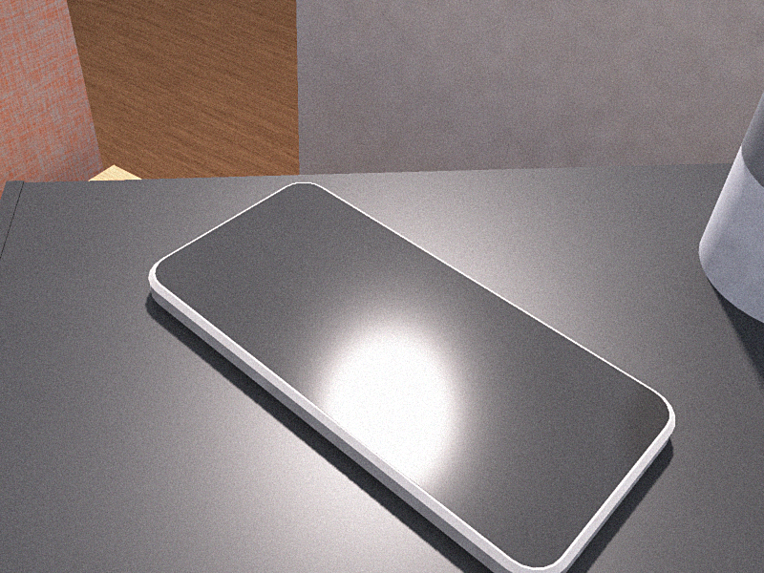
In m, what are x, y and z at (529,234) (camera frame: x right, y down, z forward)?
(0.049, -0.017, 0.276)

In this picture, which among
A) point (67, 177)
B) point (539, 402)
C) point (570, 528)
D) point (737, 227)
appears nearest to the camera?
point (570, 528)

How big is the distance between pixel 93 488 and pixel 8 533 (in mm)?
20

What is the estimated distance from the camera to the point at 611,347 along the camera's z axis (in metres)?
0.24

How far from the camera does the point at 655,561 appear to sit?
193mm

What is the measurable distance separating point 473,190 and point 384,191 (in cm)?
3.1

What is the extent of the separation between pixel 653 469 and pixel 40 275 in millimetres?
183

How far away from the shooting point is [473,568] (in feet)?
0.62

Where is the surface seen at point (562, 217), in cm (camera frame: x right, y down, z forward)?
(6.2, -2.4, 28.3)

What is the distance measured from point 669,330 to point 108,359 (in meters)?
0.16

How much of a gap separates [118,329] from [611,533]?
143mm

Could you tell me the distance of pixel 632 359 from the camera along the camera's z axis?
0.24 metres

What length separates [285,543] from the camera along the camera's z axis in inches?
7.52

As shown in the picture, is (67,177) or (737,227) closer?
(737,227)

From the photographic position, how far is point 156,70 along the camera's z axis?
240.9 cm

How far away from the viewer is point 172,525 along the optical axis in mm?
193

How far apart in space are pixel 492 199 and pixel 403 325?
77 millimetres

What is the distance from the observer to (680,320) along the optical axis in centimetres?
25.0

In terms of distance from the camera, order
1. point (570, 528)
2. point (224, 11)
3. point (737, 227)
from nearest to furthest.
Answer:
point (570, 528) < point (737, 227) < point (224, 11)

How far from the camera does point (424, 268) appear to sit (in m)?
0.25

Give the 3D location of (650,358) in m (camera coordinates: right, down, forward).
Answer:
(0.077, 0.021, 0.239)

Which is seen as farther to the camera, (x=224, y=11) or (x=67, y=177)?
(x=224, y=11)
